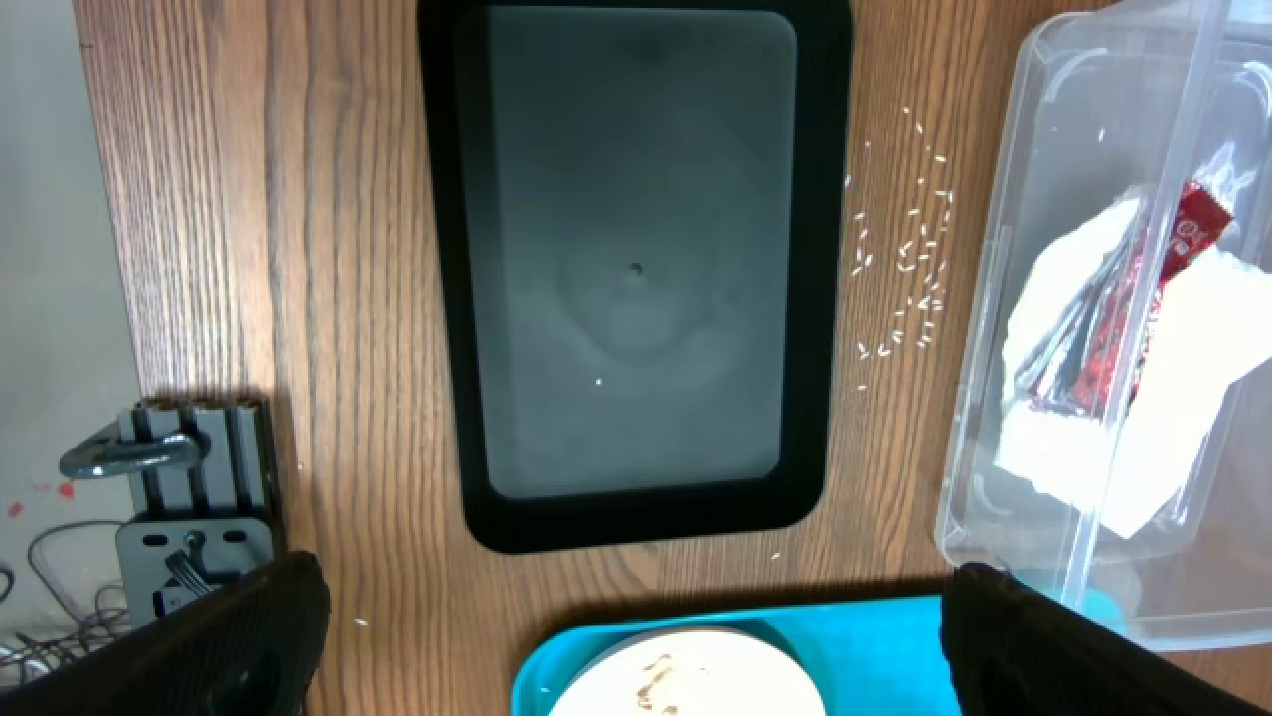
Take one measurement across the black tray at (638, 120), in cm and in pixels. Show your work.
True size ≈ 20.6 cm
Edge pixels: (444, 276), (835, 276)
Size in the image = 835 - 444 = 391 px
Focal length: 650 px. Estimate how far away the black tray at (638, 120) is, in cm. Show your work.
Depth = focal length × true size / size in the image = 650 × 20.6 / 391 = 34.2 cm
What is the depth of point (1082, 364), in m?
0.35
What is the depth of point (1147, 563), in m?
0.42
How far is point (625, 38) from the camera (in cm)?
30.5
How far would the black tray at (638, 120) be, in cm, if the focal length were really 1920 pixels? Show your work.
Depth = focal length × true size / size in the image = 1920 × 20.6 / 391 = 101.2 cm
